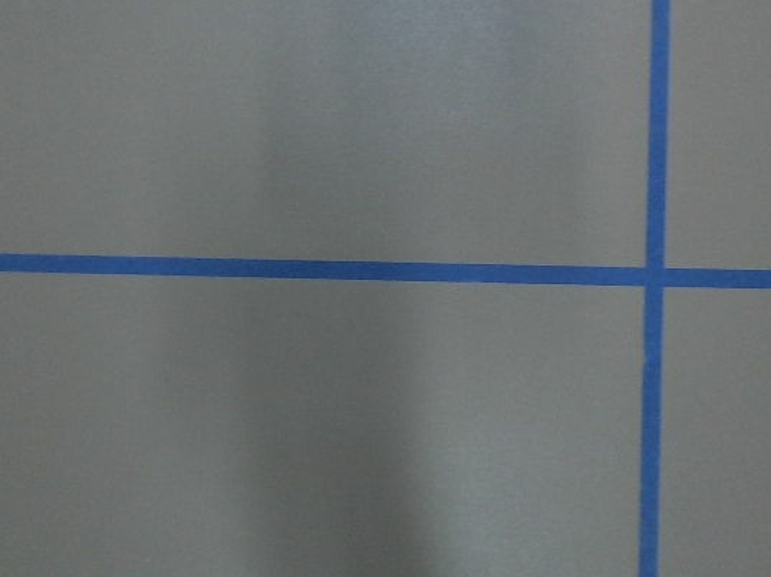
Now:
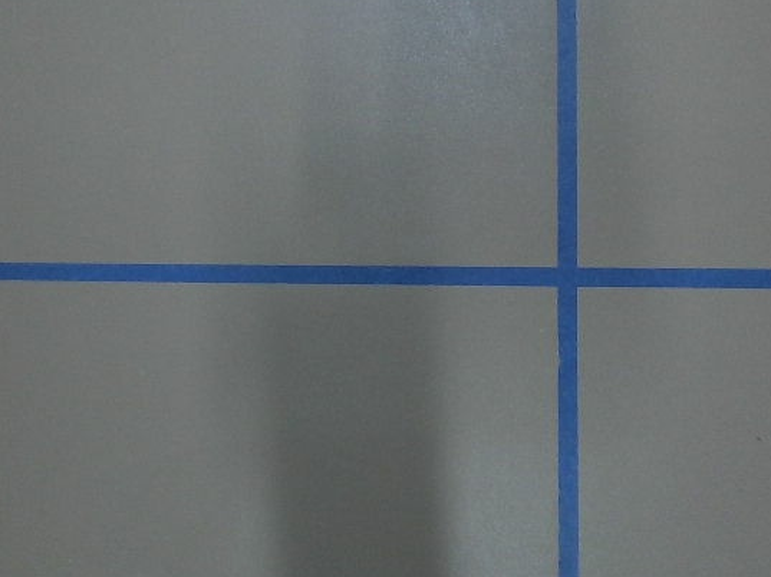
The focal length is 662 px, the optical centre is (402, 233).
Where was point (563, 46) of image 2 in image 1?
[655, 48]
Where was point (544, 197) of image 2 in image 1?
[633, 198]
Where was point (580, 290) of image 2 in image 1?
[666, 290]
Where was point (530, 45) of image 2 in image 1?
[623, 45]
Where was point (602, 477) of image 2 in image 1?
[683, 472]
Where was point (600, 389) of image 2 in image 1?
[683, 388]
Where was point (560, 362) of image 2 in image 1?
[645, 360]
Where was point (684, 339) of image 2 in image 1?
[765, 340]
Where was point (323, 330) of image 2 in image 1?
[410, 325]
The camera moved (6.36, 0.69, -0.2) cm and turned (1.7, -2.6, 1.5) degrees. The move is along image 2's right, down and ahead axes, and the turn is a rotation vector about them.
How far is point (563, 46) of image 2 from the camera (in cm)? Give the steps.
In image 1: (655, 48)
Lens distortion: small
With the camera's turn undone = (655, 48) rotated by (-1.7, 2.6, -1.5) degrees = (683, 59)
Shift in x = 683 - 563 = 120 px
Pixels from centre = 683 - 402 = 281 px
Depth = (focal length * move right - pixels from centre * move ahead) / shift = (662 * 6.36 - 281 * (-0.2)) / 120 = (4210.32 - (-56.2)) / 120 = 4266.52 / 120 = 35.6 cm
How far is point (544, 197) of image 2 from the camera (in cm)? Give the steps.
In image 1: (633, 198)
Lens distortion: small
With the camera's turn undone = (633, 198) rotated by (-1.7, 2.6, -1.5) degrees = (666, 211)
Shift in x = 666 - 544 = 122 px
Pixels from centre = 666 - 402 = 264 px
Depth = (focal length * move right - pixels from centre * move ahead) / shift = (662 * 6.36 - 264 * (-0.2)) / 122 = (4210.32 - (-52.8)) / 122 = 4263.12 / 122 = 34.9 cm
